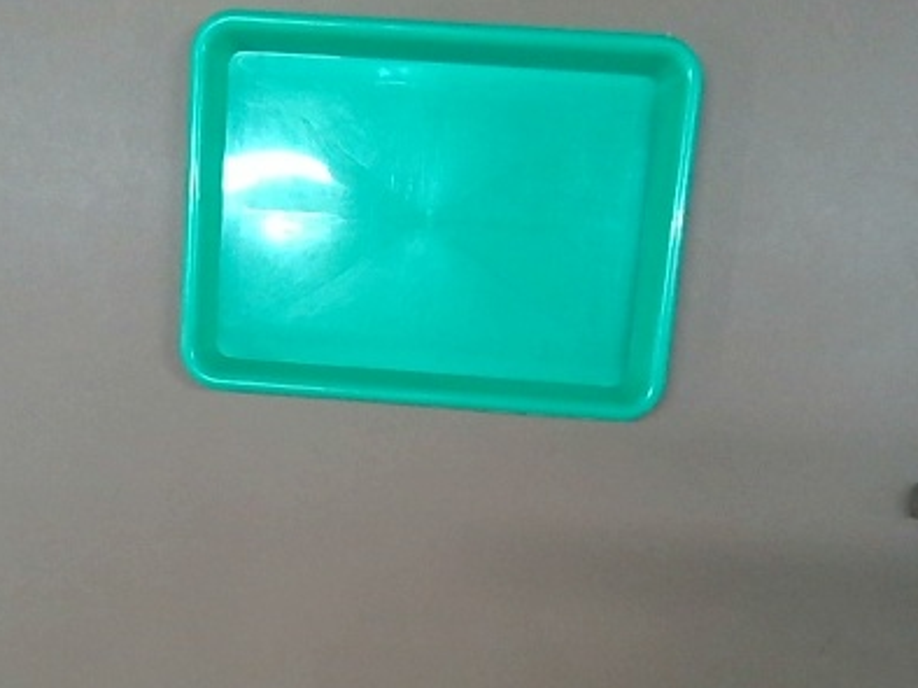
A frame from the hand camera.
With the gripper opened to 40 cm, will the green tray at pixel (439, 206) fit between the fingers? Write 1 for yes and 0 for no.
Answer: 1
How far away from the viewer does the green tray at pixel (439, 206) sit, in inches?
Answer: 24.8
